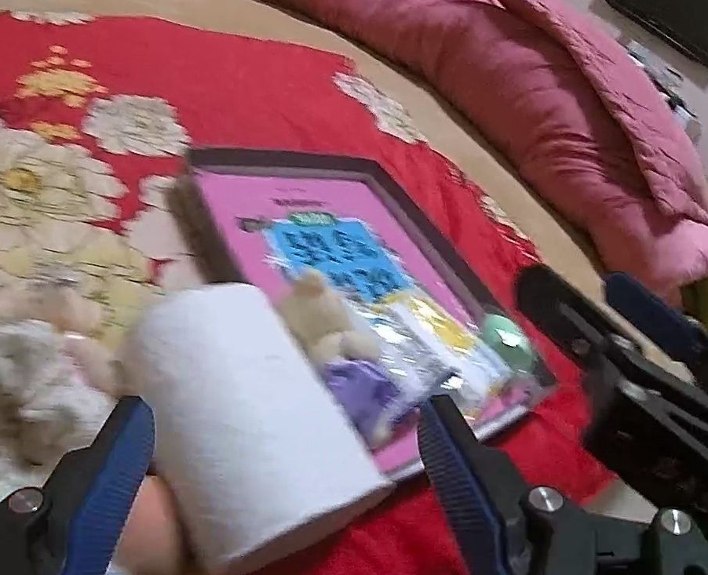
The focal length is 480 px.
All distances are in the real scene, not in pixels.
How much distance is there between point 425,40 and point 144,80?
660mm

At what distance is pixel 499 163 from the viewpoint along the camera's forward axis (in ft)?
2.73

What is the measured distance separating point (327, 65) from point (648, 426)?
2.587ft

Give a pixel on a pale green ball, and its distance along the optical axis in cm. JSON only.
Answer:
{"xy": [505, 342], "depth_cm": 37.0}

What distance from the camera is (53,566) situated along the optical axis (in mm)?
57

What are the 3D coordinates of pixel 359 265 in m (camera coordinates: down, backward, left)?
(-0.019, -0.413, -0.005)

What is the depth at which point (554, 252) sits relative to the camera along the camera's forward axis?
25.07 inches

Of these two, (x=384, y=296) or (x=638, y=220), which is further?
(x=638, y=220)

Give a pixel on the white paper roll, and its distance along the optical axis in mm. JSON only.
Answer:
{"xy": [252, 428], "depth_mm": 184}

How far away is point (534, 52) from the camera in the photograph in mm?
783

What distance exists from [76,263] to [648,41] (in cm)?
267.8

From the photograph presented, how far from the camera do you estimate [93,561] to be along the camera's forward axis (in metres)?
0.07

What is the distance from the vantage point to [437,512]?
0.892 feet

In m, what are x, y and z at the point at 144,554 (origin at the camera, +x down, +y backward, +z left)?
(0.114, -0.166, 0.084)

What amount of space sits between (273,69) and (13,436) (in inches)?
24.37

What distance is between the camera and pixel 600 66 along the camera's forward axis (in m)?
0.69

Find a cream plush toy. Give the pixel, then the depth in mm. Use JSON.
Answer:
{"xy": [36, 381], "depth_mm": 174}

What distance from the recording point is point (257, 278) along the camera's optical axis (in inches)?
13.56

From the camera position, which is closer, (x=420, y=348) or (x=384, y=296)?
(x=420, y=348)
